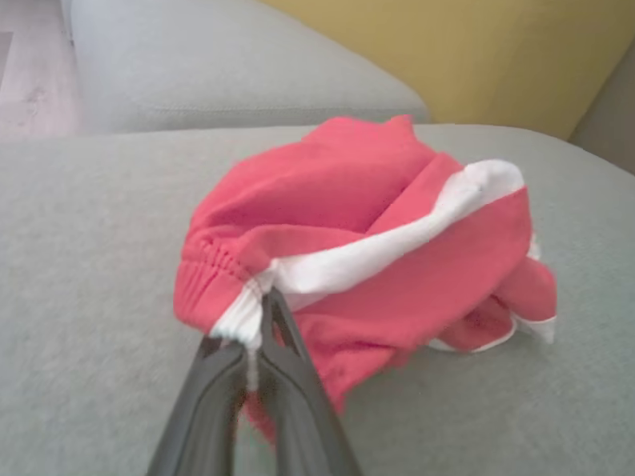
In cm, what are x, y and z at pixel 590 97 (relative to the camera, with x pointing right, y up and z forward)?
(52.2, 27.0, 85.1)

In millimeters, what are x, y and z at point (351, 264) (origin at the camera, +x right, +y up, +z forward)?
(10, -8, 120)

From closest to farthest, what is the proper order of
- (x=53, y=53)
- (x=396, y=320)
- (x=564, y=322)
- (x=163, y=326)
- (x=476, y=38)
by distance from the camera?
1. (x=396, y=320)
2. (x=163, y=326)
3. (x=564, y=322)
4. (x=476, y=38)
5. (x=53, y=53)

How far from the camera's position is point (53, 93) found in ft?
4.021

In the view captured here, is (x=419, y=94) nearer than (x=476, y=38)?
No

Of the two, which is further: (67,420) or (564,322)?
(564,322)

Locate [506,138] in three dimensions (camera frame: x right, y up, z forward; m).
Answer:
(0.240, 0.127, 0.556)

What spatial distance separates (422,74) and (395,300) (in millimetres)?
788

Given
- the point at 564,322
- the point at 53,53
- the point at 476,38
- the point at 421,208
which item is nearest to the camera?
the point at 421,208

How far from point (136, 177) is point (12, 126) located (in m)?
1.088

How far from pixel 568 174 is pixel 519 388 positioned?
0.354 metres

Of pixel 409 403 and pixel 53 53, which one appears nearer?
pixel 409 403

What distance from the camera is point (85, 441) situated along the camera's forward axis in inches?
5.14

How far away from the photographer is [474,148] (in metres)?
0.475

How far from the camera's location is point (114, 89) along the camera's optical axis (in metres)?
0.544

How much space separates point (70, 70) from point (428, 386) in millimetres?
1734

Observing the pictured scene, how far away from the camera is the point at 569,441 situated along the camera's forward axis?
19.8 cm

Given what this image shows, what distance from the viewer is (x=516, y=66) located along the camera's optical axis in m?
0.717

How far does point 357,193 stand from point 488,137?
454 millimetres

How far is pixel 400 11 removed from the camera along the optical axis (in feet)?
2.833

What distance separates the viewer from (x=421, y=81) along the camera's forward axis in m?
0.830

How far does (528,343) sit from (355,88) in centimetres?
54.4

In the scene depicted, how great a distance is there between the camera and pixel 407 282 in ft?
0.473
